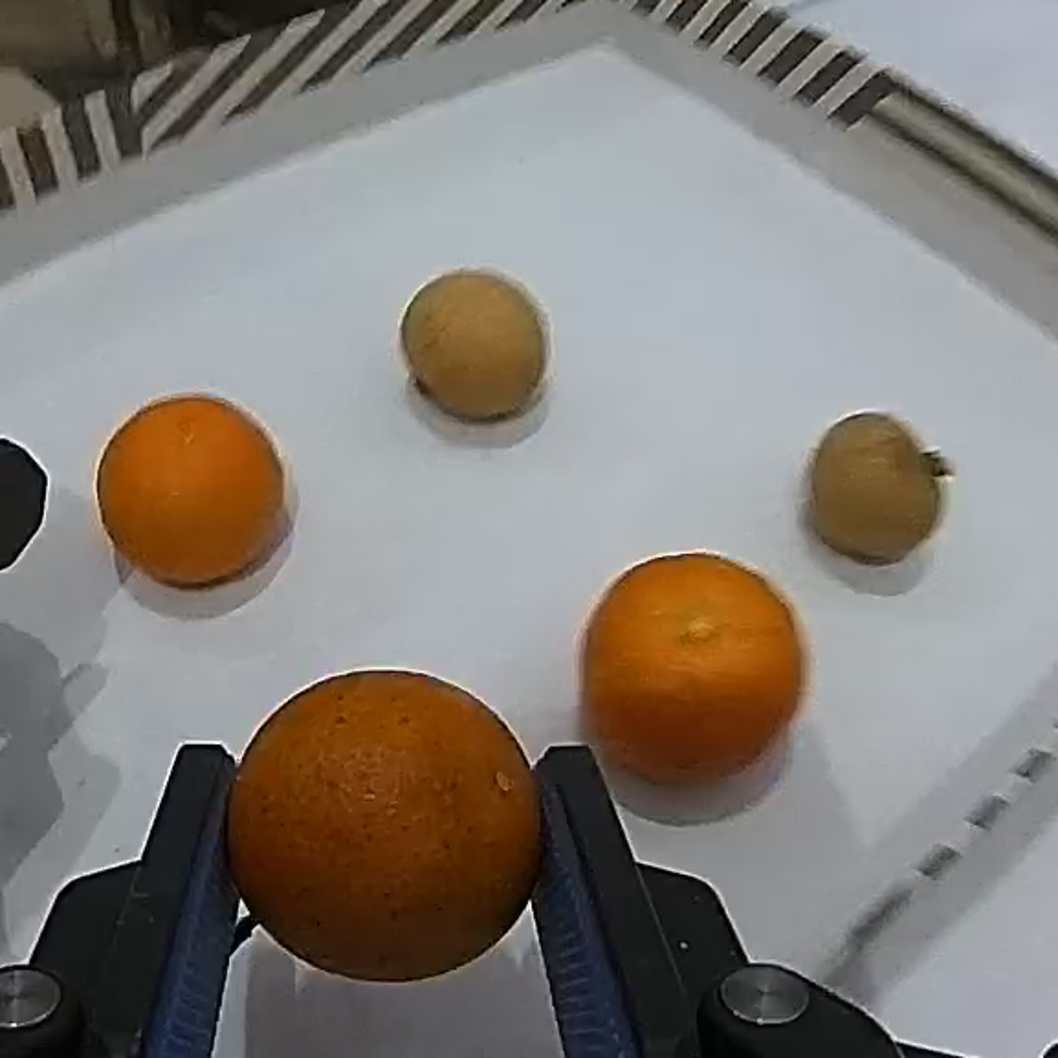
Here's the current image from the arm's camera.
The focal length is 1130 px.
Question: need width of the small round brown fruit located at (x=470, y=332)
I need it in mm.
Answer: Just about 26 mm.

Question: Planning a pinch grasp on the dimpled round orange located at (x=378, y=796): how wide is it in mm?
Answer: My estimate is 30 mm.

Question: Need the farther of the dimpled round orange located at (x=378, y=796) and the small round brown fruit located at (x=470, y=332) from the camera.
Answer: The small round brown fruit is deeper.

